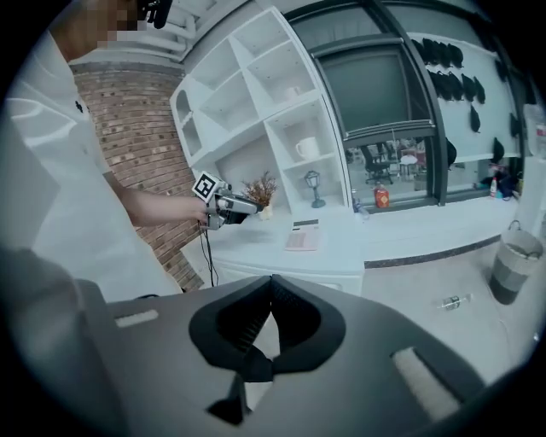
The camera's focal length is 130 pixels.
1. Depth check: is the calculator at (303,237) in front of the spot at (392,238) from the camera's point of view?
yes
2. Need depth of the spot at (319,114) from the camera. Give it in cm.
about 61 cm
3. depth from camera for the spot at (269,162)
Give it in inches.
about 36 in
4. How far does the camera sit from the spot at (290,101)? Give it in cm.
about 44 cm
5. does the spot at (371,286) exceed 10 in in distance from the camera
yes
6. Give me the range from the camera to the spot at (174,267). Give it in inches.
about 31 in
